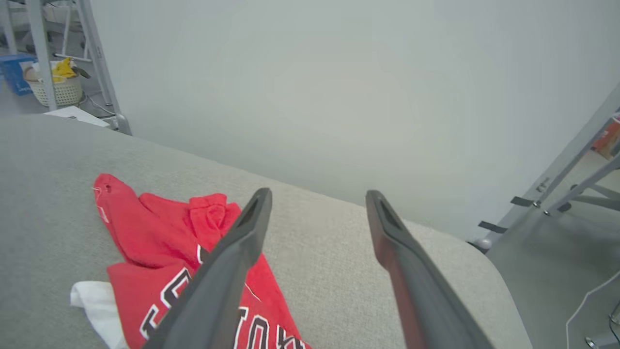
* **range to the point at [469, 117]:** 468 mm
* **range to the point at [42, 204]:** 316 mm
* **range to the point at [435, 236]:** 426 mm
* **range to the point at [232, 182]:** 438 mm
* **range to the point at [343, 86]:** 512 mm
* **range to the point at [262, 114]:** 614 mm
